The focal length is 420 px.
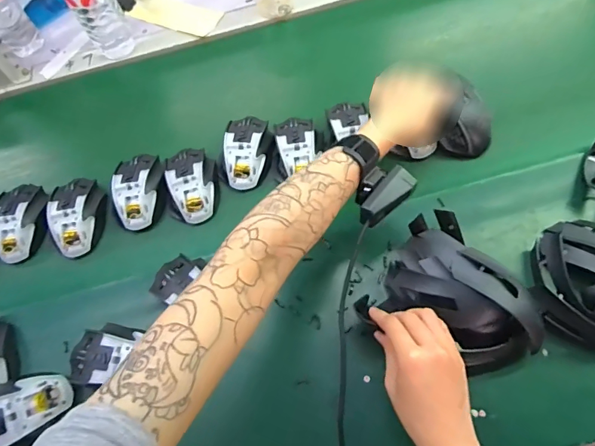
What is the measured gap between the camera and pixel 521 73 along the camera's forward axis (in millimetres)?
689

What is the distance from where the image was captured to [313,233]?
39.3cm

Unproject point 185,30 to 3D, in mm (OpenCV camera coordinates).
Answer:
(-203, -348, 737)

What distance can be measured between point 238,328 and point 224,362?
0.088ft

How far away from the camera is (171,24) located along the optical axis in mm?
737

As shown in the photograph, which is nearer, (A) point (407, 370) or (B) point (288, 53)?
(A) point (407, 370)

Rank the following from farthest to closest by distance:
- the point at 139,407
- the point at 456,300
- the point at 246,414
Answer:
the point at 246,414 > the point at 456,300 > the point at 139,407

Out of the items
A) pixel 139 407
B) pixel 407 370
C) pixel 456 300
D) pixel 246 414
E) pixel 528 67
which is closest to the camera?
pixel 139 407

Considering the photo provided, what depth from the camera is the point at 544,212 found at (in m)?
0.54

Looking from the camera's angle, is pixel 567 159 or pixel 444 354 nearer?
pixel 444 354

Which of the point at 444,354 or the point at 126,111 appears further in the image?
the point at 126,111

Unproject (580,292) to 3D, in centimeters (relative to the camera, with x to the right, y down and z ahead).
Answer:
(30.4, 7.4, 47.1)

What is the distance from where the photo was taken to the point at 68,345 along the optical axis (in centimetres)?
50.6

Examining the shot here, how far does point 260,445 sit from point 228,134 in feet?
1.31

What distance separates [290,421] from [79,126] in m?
0.59

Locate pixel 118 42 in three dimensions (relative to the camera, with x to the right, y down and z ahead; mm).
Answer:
(-310, -313, 700)

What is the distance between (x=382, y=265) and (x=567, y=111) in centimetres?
37.1

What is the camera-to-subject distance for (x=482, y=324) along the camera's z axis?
44.1 cm

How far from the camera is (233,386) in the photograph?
0.52 metres

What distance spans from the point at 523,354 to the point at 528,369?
0.02 metres

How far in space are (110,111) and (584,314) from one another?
0.74 m

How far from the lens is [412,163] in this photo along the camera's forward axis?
1.872 feet

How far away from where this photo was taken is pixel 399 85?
550 millimetres
